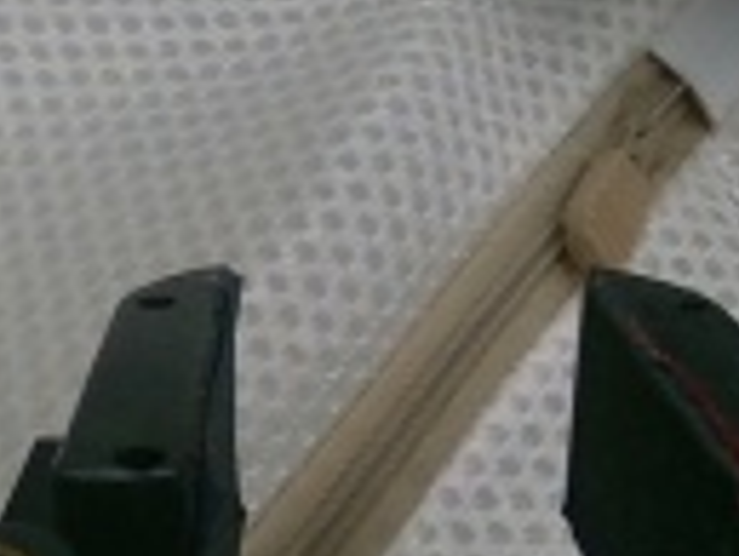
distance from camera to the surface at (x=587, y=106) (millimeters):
169
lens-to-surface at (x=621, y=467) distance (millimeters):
90
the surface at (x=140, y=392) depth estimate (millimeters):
83
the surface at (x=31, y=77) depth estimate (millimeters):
166
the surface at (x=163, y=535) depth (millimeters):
73
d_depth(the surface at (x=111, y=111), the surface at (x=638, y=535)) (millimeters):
80
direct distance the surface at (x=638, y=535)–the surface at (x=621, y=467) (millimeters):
5
